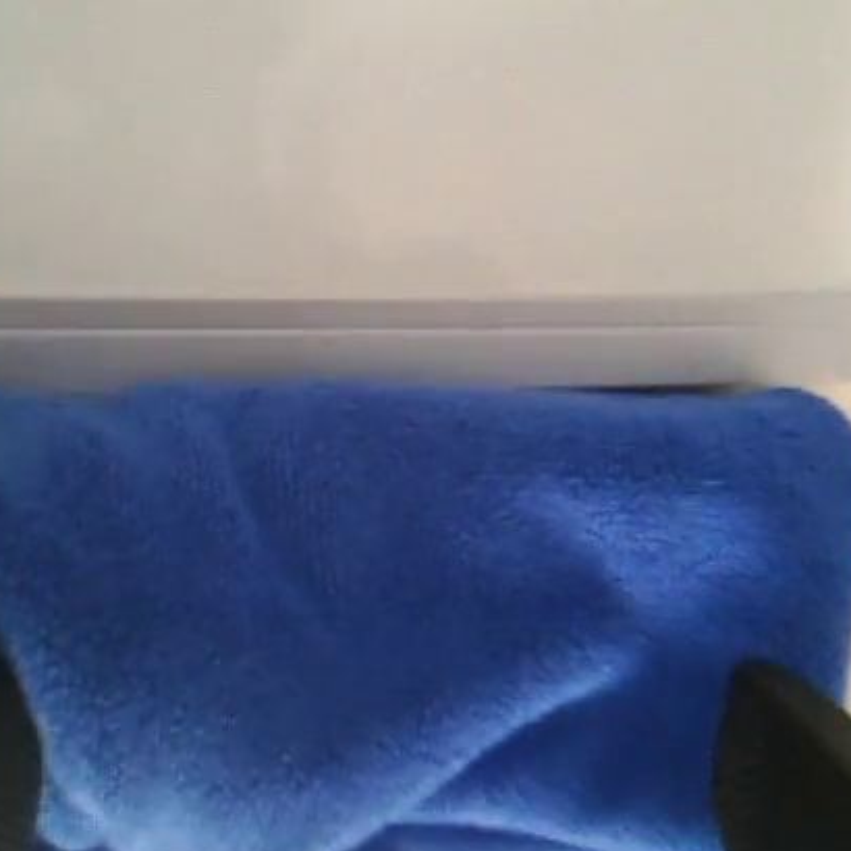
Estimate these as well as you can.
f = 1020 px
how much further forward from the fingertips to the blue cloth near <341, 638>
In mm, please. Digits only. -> 17
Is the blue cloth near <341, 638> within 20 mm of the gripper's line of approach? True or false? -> true
